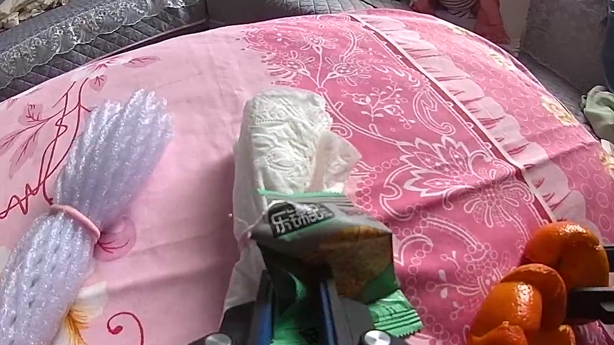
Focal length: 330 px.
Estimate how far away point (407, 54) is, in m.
0.27
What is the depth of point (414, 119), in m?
0.21
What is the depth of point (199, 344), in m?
0.08
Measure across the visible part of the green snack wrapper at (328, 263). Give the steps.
Real size ~ 4.4 cm
Edges: (271, 279), (392, 247)
Size in the image = sqrt((392 - 271)**2 + (279 - 247)**2) = 125 px
